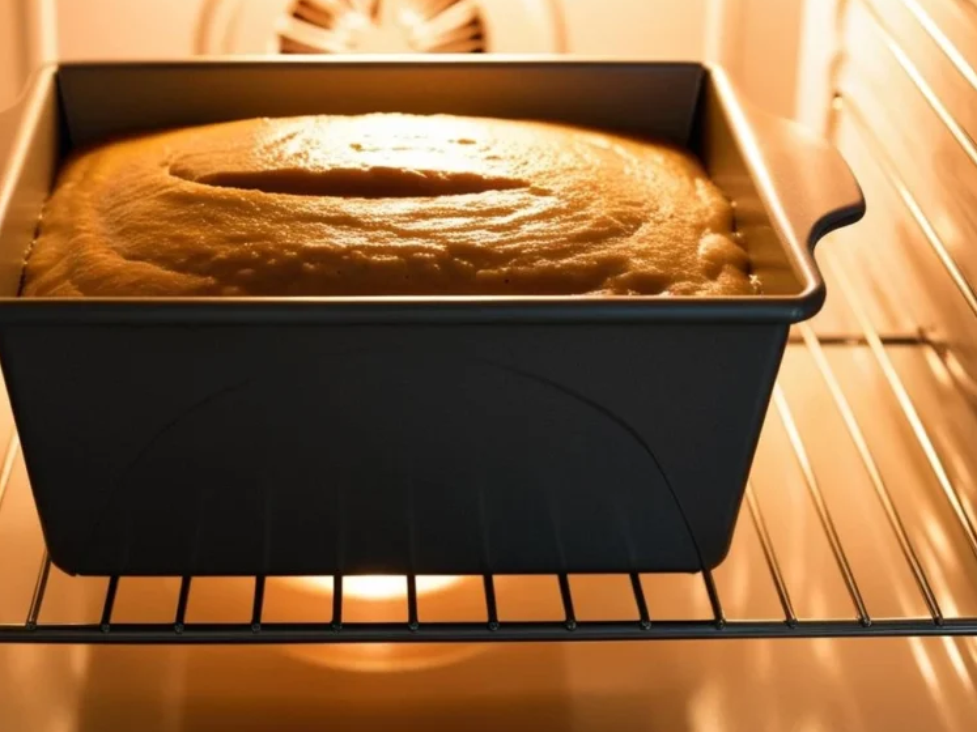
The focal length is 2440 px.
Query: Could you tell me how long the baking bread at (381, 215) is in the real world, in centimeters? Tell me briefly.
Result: Best guess, 22.8 centimeters.
